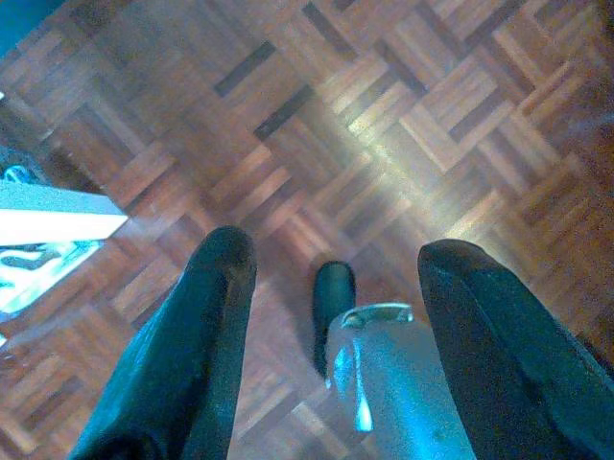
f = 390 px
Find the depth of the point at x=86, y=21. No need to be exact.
64 cm
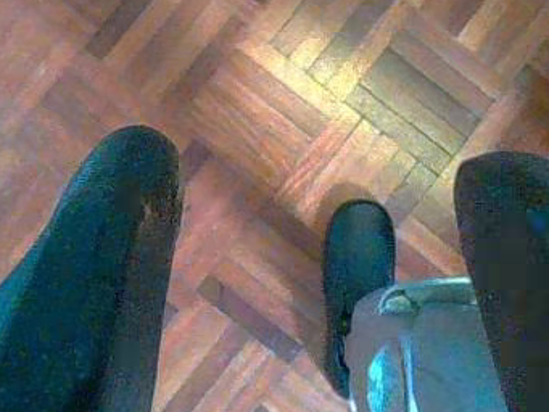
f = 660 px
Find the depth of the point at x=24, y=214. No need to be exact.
65 cm
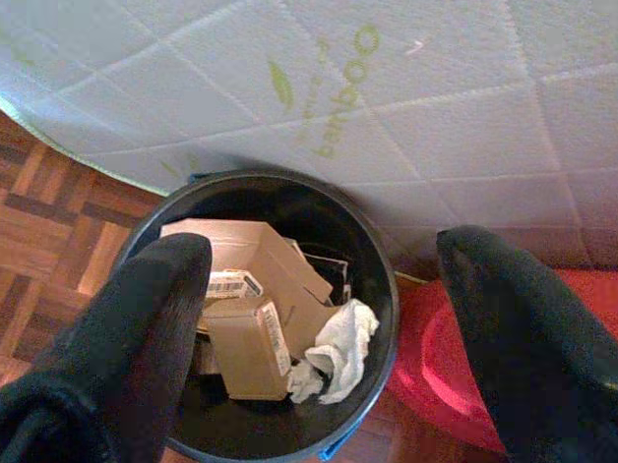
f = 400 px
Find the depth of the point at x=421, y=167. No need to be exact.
31 cm
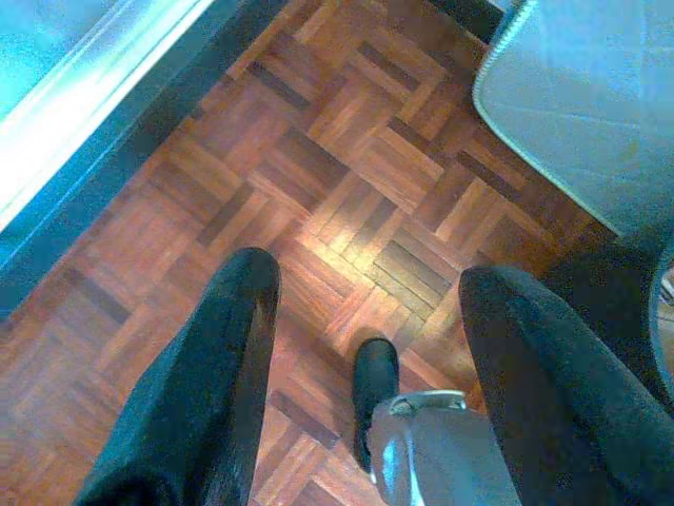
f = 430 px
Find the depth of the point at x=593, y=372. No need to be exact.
6 cm
